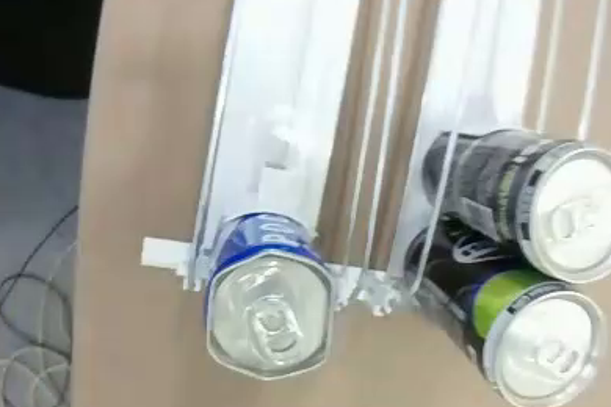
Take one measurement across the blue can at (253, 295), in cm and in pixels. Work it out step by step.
Real size ~ 4.7 cm
Edge pixels: (204, 295), (332, 295)
Size in pixels = 332 - 204 = 128 px
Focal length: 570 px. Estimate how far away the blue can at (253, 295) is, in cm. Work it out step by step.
Distance = focal length * real size / size in pixels = 570 * 4.7 / 128 = 20.9 cm
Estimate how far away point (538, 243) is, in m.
0.200
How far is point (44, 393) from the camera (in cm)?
139.4
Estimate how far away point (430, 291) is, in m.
0.290
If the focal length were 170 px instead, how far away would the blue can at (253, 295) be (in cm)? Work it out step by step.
Distance = focal length * real size / size in pixels = 170 * 4.7 / 128 = 6.2 cm
